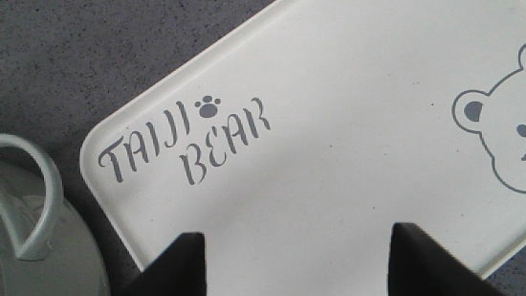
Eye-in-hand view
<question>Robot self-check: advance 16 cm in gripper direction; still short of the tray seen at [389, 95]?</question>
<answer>yes</answer>
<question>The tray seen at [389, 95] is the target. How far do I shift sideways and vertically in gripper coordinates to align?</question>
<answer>80 mm to the right, 34 mm down</answer>
